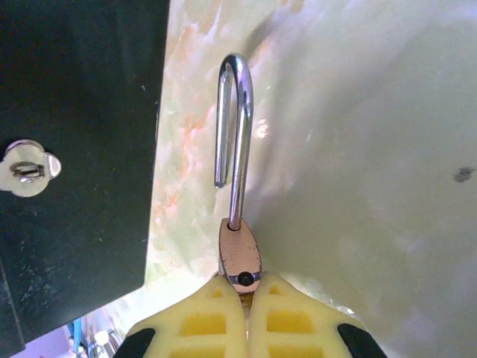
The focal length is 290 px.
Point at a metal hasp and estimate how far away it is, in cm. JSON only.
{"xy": [28, 168], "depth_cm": 11.0}
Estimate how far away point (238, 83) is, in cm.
8.0
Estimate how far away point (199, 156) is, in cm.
12.5
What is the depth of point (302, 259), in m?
0.10
